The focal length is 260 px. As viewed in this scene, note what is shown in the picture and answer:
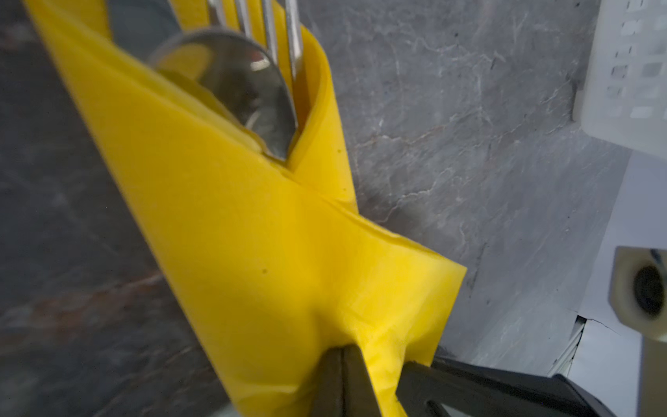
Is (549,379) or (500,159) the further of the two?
(500,159)

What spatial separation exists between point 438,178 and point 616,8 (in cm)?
15.3

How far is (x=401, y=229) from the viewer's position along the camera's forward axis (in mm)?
113

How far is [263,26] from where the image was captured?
0.063 metres

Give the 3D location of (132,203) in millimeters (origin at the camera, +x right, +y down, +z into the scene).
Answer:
(-43, -1, 58)

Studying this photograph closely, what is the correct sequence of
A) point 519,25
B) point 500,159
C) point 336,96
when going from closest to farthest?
point 336,96 < point 519,25 < point 500,159

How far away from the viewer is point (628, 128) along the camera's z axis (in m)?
0.160

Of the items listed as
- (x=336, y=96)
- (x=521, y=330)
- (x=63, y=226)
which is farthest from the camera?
(x=521, y=330)

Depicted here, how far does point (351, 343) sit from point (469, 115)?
105 mm

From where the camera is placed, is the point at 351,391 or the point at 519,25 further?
the point at 519,25

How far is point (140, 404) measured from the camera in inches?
2.79

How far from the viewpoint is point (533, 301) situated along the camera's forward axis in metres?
0.248

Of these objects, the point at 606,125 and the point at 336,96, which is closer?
the point at 336,96

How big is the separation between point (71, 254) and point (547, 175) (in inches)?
9.88

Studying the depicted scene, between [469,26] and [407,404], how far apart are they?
151 millimetres

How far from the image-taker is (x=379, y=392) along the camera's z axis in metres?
0.110

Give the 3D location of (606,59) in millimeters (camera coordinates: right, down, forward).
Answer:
(167, -85, 160)

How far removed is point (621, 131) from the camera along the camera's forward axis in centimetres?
16.4

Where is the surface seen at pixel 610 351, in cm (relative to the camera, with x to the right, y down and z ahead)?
(49.3, 23.7, 45.8)

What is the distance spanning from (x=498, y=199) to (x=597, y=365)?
0.584 meters

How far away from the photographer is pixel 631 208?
360mm

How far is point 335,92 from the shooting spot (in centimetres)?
8.0

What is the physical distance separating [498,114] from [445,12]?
6.0cm
